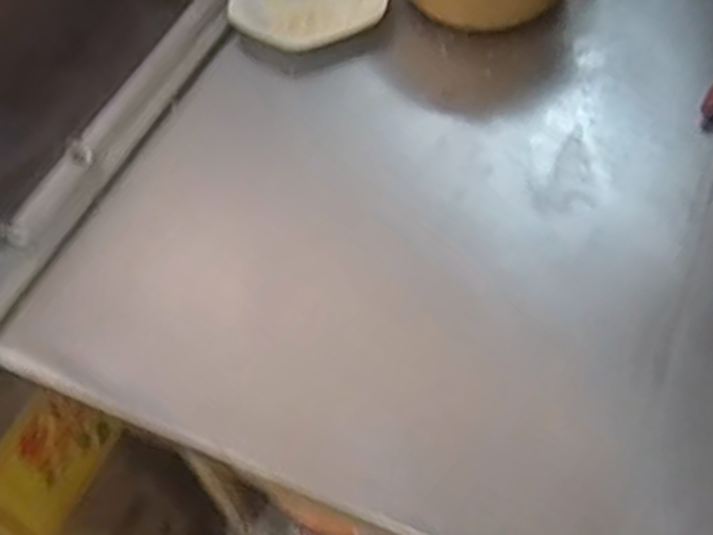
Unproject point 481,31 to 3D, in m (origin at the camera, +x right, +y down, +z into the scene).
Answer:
(0.145, -0.274, 1.021)

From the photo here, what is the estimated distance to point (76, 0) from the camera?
1.11 m

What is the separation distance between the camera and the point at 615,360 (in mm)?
858

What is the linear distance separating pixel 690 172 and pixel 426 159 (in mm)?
274

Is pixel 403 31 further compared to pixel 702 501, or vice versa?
pixel 403 31

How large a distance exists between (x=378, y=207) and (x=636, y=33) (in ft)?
1.22

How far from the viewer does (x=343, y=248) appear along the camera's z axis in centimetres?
95.6

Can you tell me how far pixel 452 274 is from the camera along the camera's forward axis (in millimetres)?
919

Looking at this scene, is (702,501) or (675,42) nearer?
(702,501)

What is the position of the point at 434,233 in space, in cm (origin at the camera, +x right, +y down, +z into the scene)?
(8.1, -3.7, 93.0)

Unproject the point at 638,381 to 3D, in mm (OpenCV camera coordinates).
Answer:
(263, 104, 851)

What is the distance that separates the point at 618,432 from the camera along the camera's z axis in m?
0.85

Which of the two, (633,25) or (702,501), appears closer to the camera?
(702,501)

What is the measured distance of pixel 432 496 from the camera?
0.90 m

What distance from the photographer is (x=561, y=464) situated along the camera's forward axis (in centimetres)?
86.3

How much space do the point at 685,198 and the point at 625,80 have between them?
156mm

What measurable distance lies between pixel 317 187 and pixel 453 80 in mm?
201

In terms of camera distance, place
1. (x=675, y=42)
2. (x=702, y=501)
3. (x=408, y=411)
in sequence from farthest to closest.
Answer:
(x=675, y=42), (x=408, y=411), (x=702, y=501)

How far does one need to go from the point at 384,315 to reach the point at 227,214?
0.20m

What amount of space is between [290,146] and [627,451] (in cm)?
45.2

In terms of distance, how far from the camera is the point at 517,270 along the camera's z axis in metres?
0.89

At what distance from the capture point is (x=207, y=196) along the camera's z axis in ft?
3.19

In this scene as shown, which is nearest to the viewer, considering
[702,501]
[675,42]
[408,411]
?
[702,501]
